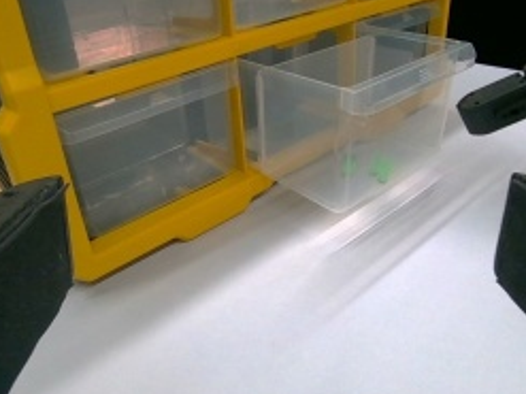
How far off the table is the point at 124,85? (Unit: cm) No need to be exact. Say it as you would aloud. Eleven centimetres.
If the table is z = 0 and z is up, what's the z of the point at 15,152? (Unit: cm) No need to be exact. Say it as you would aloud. Ten centimetres.
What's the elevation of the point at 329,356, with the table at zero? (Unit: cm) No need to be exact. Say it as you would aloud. Zero centimetres.
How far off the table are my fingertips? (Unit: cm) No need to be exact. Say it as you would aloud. Twelve centimetres.
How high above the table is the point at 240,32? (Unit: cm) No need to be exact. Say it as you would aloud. Twelve centimetres.
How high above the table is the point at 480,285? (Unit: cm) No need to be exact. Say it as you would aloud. Zero centimetres.
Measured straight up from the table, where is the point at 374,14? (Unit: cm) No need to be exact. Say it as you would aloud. Eleven centimetres.
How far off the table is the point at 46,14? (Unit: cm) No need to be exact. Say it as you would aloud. Fifteen centimetres.
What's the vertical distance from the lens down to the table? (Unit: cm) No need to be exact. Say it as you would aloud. Eighteen centimetres.
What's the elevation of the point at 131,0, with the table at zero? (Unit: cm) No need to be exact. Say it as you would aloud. Fifteen centimetres.
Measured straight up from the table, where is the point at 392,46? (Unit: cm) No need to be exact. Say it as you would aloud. Ten centimetres.
